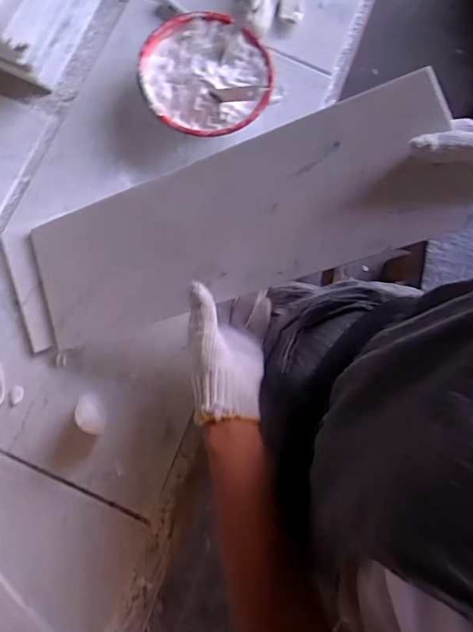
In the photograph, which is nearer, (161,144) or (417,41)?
(161,144)

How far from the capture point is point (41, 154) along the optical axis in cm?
55.9

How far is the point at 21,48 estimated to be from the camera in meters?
0.47

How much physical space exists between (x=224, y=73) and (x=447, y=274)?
50.0 cm

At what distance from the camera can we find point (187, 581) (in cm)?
145.1

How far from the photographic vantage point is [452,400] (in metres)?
0.25

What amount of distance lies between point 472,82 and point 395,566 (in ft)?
5.50

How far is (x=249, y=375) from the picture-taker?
0.47 metres

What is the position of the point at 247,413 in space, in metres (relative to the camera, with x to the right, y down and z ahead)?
(0.008, 0.087, 0.448)

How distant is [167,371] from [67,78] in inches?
16.09

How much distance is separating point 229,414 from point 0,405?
284 mm

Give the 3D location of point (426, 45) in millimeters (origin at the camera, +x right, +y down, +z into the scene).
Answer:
(597, -856, 1446)

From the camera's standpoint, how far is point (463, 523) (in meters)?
0.21

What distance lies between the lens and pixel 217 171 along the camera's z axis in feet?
1.53

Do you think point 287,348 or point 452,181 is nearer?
point 452,181

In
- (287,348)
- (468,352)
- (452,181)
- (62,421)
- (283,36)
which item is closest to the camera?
(468,352)

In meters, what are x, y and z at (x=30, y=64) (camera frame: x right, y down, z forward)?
(-0.243, -0.297, 0.497)

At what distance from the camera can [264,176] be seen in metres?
0.46

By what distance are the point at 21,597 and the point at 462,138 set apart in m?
0.64

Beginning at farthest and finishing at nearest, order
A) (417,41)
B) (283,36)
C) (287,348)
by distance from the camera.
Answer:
(417,41) → (283,36) → (287,348)

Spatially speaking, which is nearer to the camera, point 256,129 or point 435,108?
point 435,108

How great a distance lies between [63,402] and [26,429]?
0.167ft

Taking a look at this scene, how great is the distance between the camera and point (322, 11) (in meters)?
0.62
